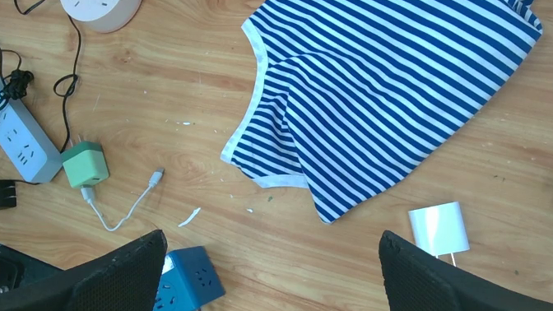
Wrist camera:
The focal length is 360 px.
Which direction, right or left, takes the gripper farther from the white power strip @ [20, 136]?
right

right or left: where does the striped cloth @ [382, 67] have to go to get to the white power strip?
left

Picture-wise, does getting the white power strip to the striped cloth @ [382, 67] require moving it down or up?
up

